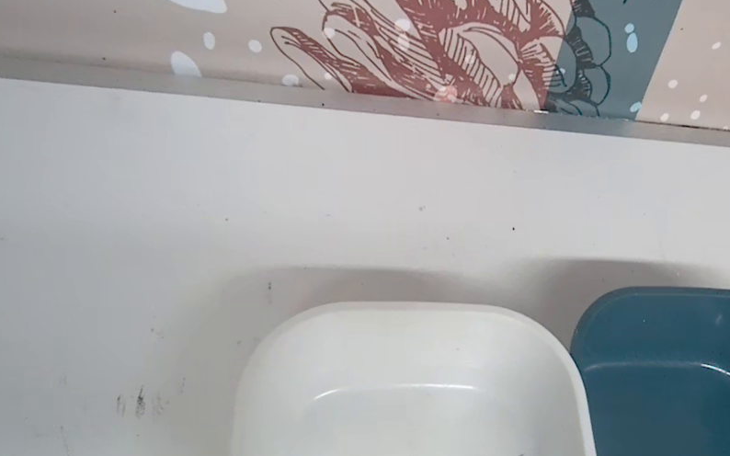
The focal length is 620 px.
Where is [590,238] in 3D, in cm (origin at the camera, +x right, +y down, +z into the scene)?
(16.5, 0.6, 43.0)

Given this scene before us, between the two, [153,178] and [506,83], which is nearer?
[153,178]

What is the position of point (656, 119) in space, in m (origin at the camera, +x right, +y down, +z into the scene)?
(0.267, -0.094, 0.539)

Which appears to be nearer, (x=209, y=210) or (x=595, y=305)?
(x=595, y=305)

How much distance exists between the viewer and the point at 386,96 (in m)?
0.530

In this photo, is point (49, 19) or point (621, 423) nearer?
point (621, 423)

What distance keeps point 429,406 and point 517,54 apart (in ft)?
0.945

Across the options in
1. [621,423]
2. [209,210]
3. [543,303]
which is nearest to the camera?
[621,423]

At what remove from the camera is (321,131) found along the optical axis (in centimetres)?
47.1

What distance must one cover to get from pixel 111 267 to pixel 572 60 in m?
0.364

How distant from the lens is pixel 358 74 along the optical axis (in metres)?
0.520

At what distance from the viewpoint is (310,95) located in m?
0.515

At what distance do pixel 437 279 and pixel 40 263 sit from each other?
0.226 metres

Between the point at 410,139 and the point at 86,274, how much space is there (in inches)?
8.83

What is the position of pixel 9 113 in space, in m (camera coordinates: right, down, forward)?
(-0.216, -0.063, 0.458)

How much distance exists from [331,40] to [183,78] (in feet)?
0.366

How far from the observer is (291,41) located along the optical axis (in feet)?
1.645

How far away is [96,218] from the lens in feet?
1.361

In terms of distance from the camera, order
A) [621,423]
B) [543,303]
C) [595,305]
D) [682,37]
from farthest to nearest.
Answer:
[682,37] → [543,303] → [621,423] → [595,305]

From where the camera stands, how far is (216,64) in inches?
20.33

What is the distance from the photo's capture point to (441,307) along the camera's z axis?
31.7 centimetres

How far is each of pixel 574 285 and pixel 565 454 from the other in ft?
0.473

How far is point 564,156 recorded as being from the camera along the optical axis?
476mm
